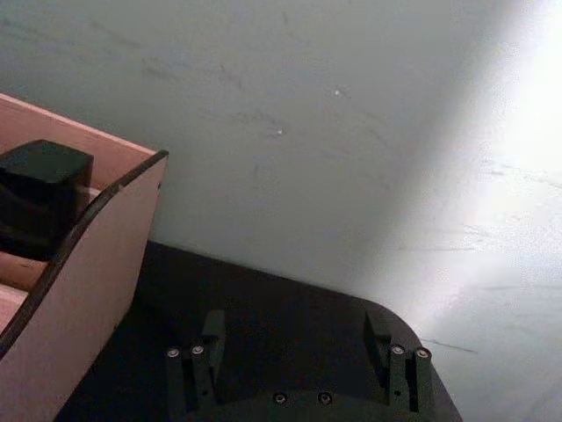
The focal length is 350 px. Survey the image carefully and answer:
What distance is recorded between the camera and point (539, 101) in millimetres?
322

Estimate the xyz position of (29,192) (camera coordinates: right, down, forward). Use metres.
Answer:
(-0.099, -0.008, 0.136)

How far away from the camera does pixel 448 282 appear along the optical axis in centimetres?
42.2

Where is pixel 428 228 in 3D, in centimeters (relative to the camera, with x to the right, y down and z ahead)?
(16.6, 1.9, 38.3)

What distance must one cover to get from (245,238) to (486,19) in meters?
0.299

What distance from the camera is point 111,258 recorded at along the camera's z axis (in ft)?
0.623

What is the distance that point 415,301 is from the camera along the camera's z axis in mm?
434

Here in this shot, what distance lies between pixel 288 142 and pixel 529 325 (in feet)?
1.374

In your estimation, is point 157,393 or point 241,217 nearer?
point 157,393

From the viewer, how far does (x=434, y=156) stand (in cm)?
34.4

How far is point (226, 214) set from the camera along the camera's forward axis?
1.198ft

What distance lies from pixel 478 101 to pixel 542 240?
19.8 centimetres

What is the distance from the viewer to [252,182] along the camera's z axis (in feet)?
1.147

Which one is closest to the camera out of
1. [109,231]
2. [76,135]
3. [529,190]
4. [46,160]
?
[46,160]

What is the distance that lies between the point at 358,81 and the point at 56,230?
0.863ft

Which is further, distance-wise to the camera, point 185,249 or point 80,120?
point 185,249

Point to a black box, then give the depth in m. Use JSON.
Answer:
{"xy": [39, 193], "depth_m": 0.138}

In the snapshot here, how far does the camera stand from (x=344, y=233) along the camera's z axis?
0.382m
